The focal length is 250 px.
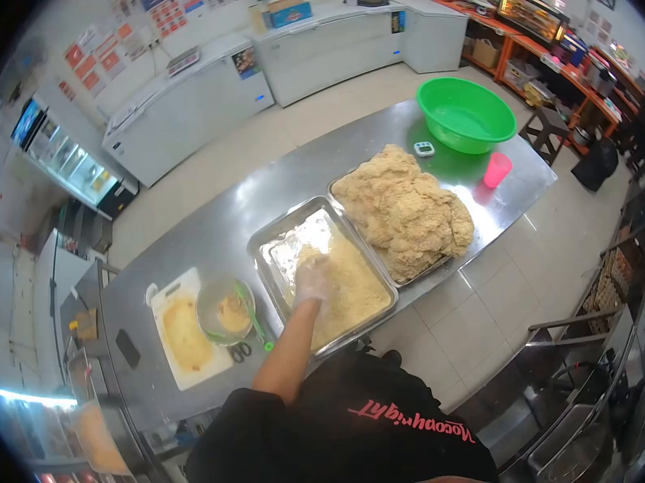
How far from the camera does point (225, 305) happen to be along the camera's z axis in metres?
0.674

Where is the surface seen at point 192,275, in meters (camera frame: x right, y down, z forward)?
(-0.440, 0.111, 0.747)

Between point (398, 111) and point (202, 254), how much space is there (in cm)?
91.5

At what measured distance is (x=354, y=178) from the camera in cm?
64.5

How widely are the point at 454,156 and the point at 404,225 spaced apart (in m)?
0.450

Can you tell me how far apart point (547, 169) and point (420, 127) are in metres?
0.579

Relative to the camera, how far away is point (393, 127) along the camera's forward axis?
0.847 metres

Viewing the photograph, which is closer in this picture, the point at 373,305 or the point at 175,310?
the point at 373,305

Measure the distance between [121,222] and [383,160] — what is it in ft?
9.378

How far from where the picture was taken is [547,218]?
151.2cm

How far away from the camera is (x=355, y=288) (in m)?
0.633

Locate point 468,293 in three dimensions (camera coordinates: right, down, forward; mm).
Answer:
(900, 323, 1321)

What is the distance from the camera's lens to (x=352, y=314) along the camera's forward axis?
60.1 centimetres

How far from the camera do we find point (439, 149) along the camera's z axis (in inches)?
30.89

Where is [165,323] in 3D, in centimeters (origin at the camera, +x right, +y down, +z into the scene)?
(-53.5, 26.9, 68.0)

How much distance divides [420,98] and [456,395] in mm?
1517

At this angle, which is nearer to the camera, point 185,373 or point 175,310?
point 185,373

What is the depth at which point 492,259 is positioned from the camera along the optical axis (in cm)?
136.4

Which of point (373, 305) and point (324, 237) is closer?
point (373, 305)

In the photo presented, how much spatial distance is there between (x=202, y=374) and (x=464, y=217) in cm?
85.9

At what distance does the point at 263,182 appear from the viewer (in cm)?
86.8
